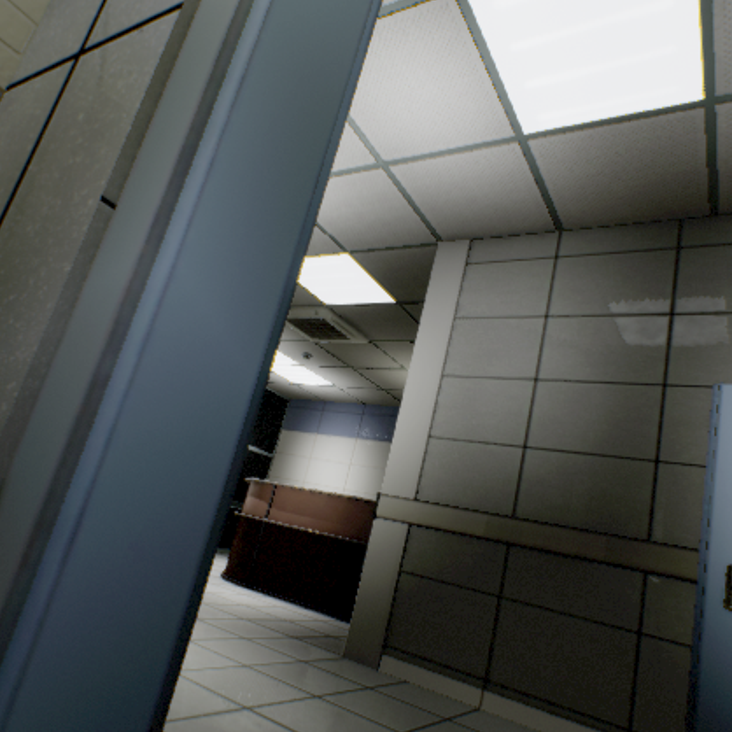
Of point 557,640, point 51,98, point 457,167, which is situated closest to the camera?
point 51,98

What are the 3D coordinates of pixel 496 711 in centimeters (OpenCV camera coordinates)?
(77, 204, 315)

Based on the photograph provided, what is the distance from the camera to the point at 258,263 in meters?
0.89

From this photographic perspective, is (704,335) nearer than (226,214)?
No

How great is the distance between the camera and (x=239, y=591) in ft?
19.3

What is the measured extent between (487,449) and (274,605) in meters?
2.97

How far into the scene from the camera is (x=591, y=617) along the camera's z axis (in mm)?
3097

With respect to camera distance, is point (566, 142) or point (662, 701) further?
point (566, 142)

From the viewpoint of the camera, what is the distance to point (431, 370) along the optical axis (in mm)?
4297

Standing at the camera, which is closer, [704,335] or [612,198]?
[704,335]

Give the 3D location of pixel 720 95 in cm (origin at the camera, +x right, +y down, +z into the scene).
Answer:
(179, -136, 280)

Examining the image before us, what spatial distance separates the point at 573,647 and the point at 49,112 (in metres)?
3.38

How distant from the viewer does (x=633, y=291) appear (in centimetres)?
372

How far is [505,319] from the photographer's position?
4164 mm

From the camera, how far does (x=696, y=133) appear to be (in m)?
3.05

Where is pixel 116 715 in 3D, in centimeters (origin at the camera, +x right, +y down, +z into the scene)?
(-31, 44, 71)

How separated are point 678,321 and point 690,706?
2.19 metres

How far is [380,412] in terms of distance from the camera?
10.6 meters

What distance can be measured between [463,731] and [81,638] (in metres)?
2.65

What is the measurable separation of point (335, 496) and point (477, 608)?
2.77m

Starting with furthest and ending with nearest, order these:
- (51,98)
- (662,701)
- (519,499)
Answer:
(519,499) → (662,701) → (51,98)

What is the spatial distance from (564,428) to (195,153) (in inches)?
128

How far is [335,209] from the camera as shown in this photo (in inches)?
185
